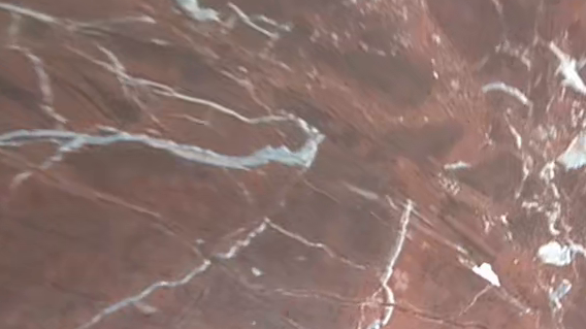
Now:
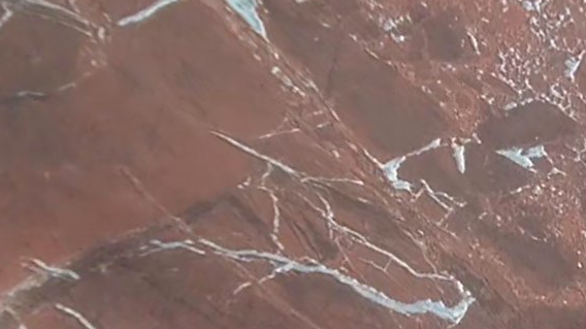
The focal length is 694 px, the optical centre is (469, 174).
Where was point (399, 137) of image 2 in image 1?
out of view
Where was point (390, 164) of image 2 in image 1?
out of view
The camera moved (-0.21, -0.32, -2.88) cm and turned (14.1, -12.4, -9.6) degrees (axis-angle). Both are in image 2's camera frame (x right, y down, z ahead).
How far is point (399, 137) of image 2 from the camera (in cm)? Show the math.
Same point in image 1: out of view, so can't triangulate
Depth by eye: about 21.5 cm
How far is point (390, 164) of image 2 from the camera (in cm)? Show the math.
Same point in image 1: out of view, so can't triangulate
Depth by eye: about 21.3 cm
